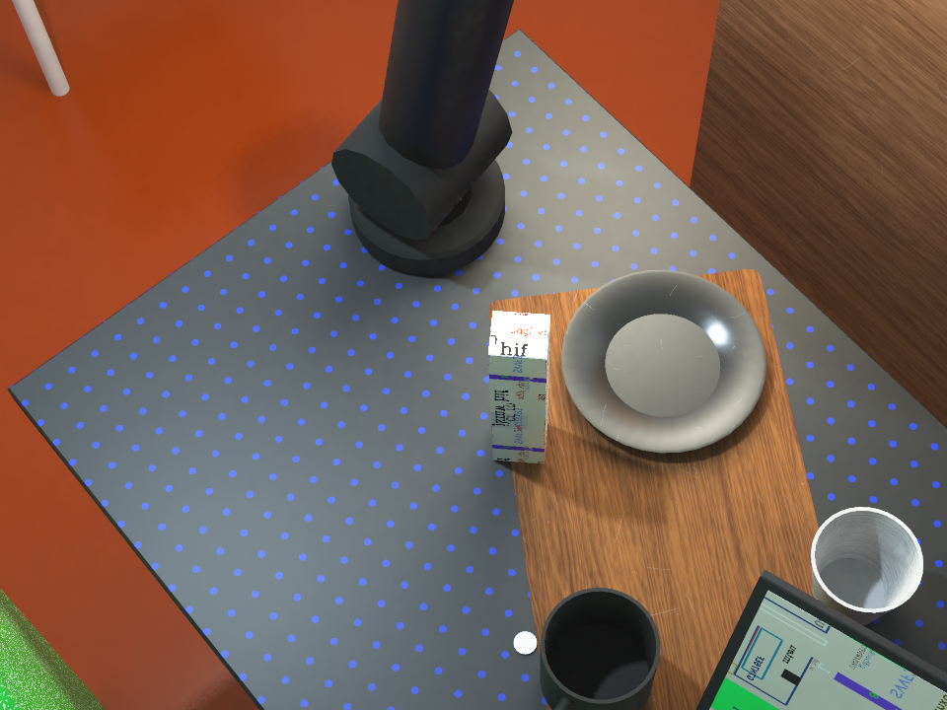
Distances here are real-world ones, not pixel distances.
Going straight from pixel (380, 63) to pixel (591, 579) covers 1.37 m.
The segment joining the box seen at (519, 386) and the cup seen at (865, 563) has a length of 0.33 m.
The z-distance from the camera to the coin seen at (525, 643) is 1.36 m.
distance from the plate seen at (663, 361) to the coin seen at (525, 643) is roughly 0.28 m
